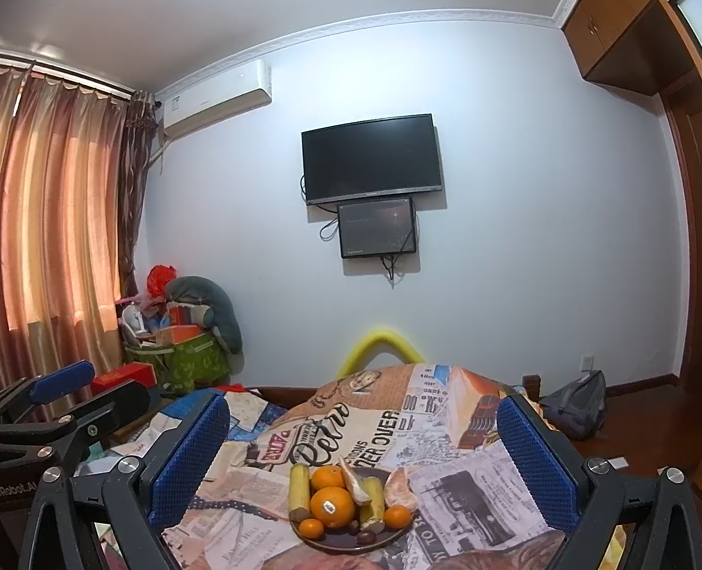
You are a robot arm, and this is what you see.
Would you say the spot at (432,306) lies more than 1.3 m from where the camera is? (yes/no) Yes.
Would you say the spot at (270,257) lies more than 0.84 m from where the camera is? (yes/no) Yes.
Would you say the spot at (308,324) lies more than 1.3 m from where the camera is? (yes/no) Yes.
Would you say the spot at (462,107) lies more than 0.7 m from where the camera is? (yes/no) Yes.
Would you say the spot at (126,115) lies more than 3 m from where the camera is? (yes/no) No.
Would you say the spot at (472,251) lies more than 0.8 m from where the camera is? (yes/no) Yes.
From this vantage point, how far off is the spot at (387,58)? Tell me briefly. About 1.58 m.
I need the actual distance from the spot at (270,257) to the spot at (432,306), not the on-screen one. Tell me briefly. About 0.97 m apart.
